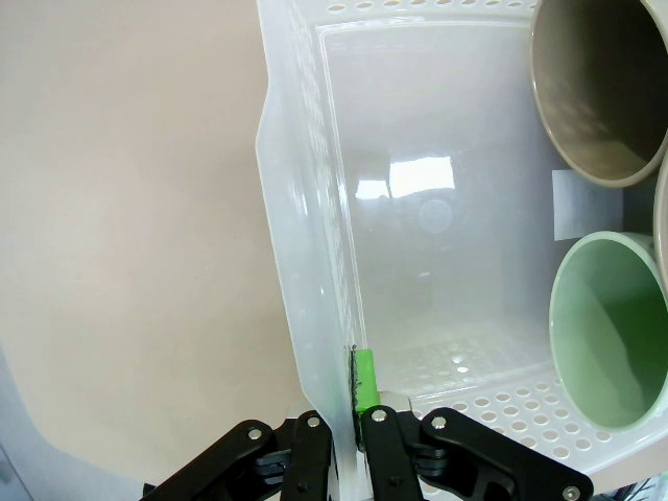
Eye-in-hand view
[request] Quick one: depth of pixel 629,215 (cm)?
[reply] 17.9 centimeters.
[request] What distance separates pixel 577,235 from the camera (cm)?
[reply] 19.1 centimeters.
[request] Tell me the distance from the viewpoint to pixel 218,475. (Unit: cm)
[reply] 8.0 centimeters.
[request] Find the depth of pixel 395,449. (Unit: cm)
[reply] 8.6 centimeters.
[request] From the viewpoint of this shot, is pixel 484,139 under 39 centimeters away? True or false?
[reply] True.
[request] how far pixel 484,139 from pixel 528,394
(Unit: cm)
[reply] 15.1 centimeters.
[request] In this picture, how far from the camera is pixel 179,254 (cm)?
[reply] 23.5 centimeters.
